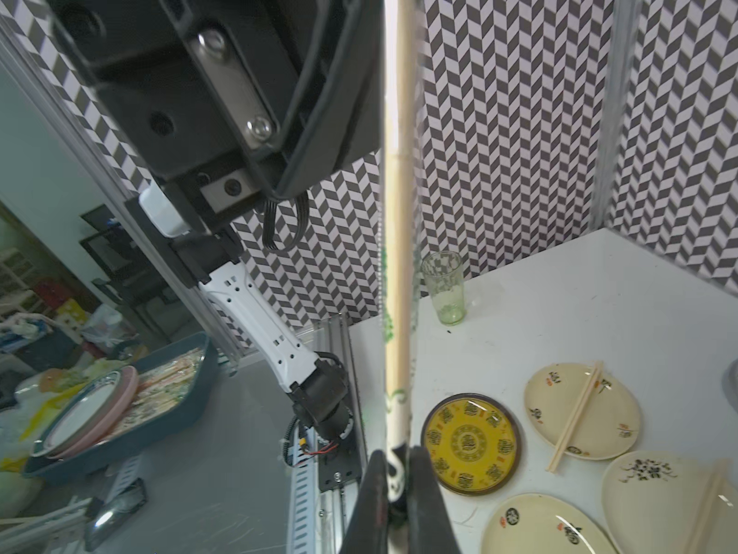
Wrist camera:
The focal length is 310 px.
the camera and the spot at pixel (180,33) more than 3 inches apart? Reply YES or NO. YES
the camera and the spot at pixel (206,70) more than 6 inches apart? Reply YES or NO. NO
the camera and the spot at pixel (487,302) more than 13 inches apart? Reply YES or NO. YES
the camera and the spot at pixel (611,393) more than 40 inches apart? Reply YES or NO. NO
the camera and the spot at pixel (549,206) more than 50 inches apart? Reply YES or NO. NO
